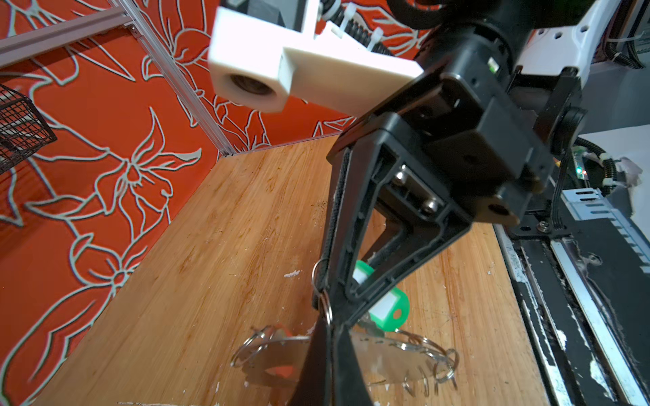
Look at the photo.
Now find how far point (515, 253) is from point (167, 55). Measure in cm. Around 89.9 centimetres
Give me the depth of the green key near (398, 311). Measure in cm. Around 12.3 centimetres
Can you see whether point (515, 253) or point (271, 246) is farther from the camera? Point (271, 246)
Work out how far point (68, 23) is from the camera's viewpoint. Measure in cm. Around 46.4 centimetres
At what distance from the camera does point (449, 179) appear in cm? Around 10.6 centimetres
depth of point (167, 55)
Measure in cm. Around 64.7 centimetres
